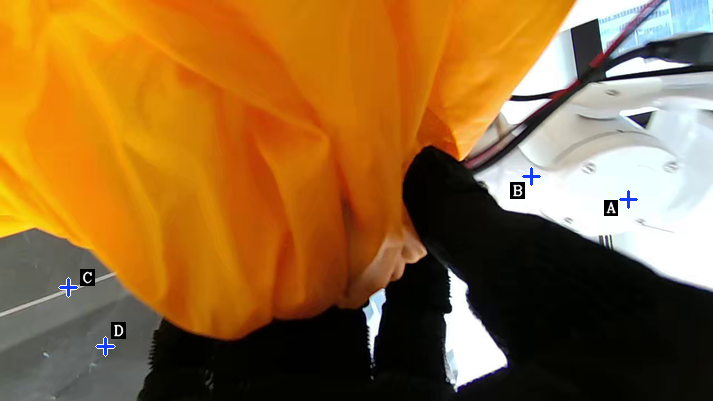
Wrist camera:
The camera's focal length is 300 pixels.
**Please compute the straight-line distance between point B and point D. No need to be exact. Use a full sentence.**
The Euclidean distance from point B to point D measures 23 inches.

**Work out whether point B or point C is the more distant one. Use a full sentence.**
In this photo, of point B and point C, the more distant one is point C.

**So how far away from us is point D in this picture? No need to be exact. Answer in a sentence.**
The distance from the camera to point D comes out to 18 inches.

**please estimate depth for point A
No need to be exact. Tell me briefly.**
Point A sits 8 inches from the camera.

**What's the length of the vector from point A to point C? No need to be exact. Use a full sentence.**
The distance from point A to point C is 25 inches.

